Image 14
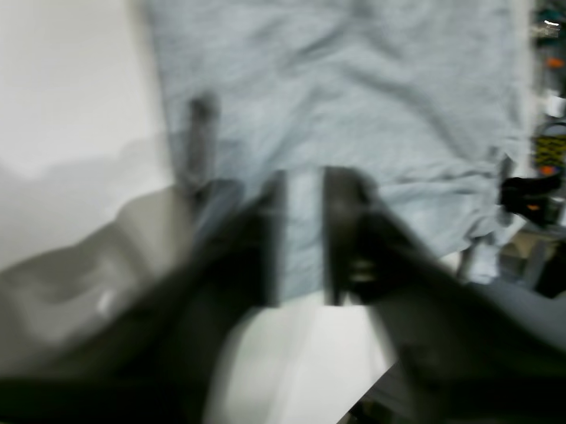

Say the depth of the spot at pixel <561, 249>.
Approximately 84.5 centimeters

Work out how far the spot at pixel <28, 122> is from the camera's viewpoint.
Approximately 11.7 centimeters

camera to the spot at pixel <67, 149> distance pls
Approximately 12.5 centimeters

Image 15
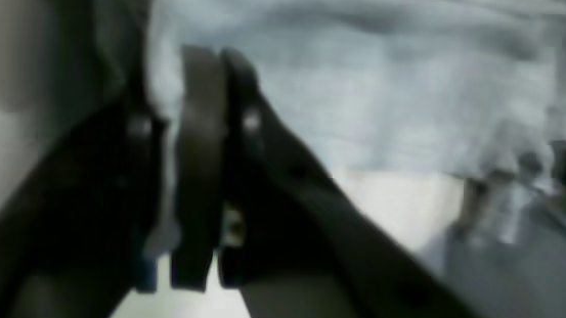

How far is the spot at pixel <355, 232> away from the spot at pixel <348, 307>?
Approximately 1.2 centimeters

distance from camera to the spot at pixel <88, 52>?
Approximately 13.5 centimeters

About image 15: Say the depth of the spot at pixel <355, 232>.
Approximately 7.8 centimeters

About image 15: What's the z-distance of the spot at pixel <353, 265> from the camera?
Approximately 7.2 centimeters

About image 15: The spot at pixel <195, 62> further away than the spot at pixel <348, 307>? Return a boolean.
True

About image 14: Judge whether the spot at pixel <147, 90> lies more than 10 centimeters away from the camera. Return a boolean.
True

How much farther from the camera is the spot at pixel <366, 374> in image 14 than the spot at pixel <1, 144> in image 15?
13.7 centimeters

